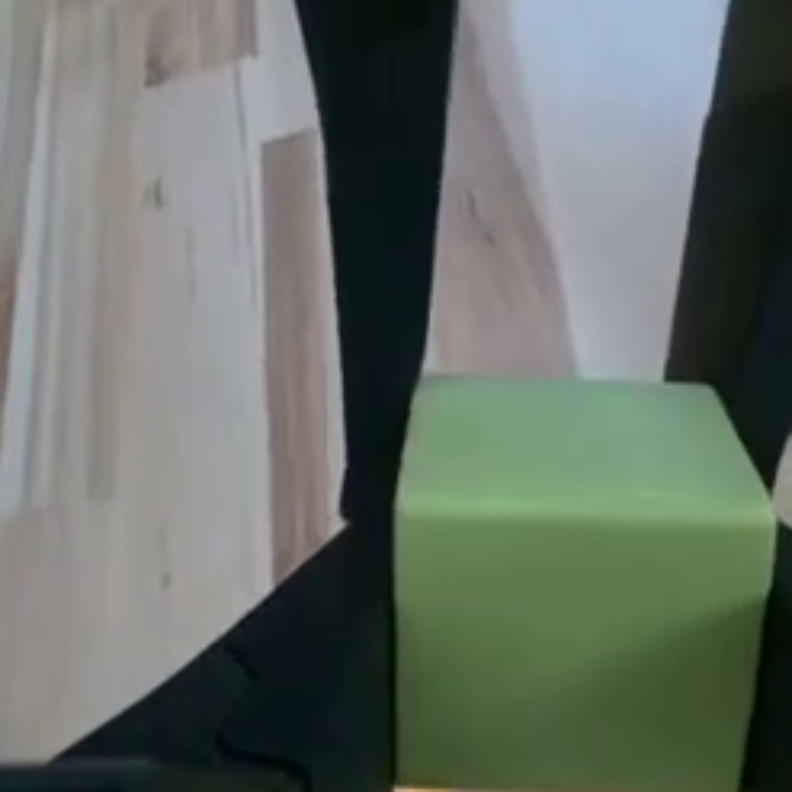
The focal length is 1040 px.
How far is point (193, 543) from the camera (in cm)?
28.0
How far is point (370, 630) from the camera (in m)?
0.081
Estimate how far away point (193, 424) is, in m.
0.296
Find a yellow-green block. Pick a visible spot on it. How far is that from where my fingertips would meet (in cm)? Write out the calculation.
Where the fingertips would meet: at (550, 553), depth ≈ 10.9 cm
Yellow-green block: at (581, 511), depth ≈ 8.4 cm
Ahead = object depth - fingertip depth = 8.4 - 10.9 = -2.5 cm
Right of the fingertips ≈ 0.0 cm
Down from the fingertips ≈ -0.8 cm
Total distance = sqrt(ahead^2 + right^2 + down^2) = sqrt((-2.5)^2 + 0.0^2 + (-0.8)^2) = 2.6 cm
